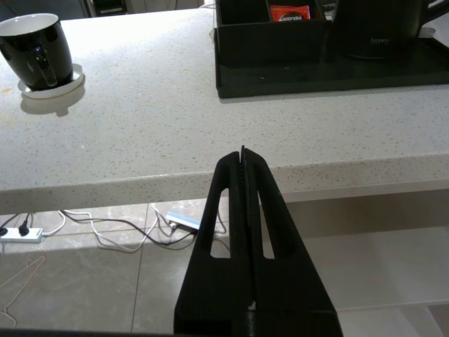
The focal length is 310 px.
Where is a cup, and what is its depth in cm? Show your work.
Position in the image: (34, 50)
Edge pixels: (9, 66), (67, 43)
Apparent size = √((67 − 9)² + (66 − 43)²) = 62 px
True size ≈ 8.5 cm
Distance from the camera = focal length × true size / apparent size = 310 × 8.5 / 62 = 42.5 cm
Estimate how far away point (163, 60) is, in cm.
53.3
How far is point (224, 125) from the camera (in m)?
0.384
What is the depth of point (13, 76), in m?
0.525
